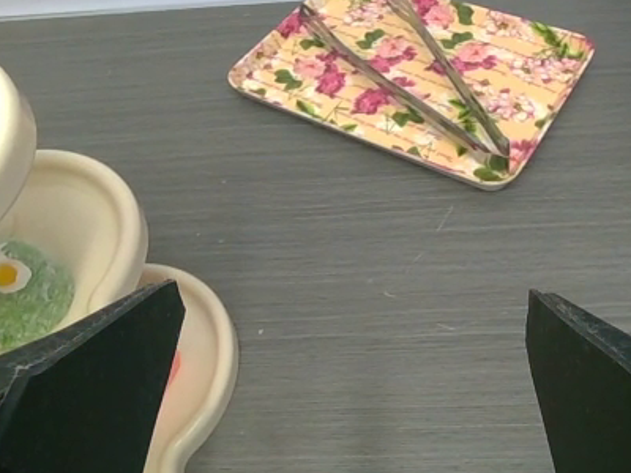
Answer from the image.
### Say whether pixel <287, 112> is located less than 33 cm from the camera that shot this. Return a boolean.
False

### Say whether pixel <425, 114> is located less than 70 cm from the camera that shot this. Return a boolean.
True

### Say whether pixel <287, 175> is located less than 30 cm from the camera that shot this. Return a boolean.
False

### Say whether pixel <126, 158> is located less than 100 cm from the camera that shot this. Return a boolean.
True

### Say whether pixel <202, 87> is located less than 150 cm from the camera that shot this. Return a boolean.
True

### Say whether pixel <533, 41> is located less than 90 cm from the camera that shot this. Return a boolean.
True

